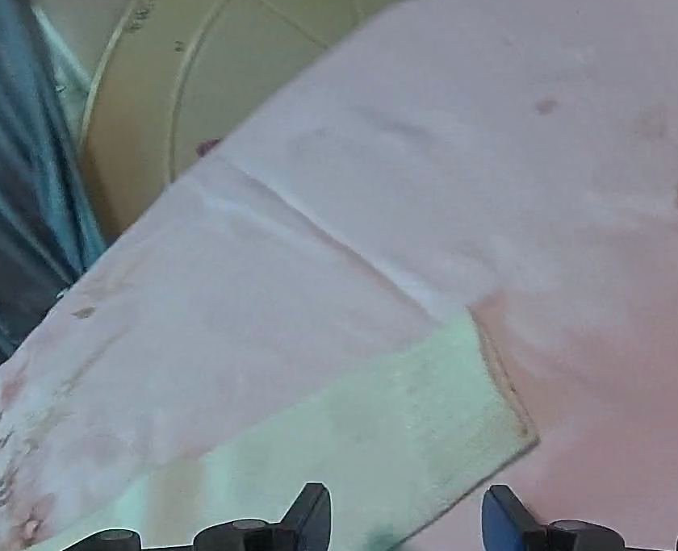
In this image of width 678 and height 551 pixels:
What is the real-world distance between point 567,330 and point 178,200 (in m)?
0.477

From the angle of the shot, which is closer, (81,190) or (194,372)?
(194,372)

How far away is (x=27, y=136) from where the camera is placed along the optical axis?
4.720ft

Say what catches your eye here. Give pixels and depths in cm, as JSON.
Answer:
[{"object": "cuff", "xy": [471, 410], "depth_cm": 19.3}]

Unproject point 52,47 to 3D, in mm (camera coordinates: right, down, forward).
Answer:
(-789, -639, 1435)

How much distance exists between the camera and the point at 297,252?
35.7cm

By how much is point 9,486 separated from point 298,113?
415mm

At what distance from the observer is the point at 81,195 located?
1499 millimetres

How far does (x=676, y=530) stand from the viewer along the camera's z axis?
0.123 m

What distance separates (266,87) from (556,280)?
1639mm

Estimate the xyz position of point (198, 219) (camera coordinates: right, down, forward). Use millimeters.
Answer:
(-124, -51, 521)

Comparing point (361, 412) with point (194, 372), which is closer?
point (361, 412)

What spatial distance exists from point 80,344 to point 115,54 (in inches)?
51.17

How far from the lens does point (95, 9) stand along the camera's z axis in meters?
1.463

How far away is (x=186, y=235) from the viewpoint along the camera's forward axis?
0.507 m

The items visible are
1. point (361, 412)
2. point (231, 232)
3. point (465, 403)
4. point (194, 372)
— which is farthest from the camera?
point (231, 232)

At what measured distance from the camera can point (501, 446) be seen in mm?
175

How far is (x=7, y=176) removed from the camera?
1.448 metres
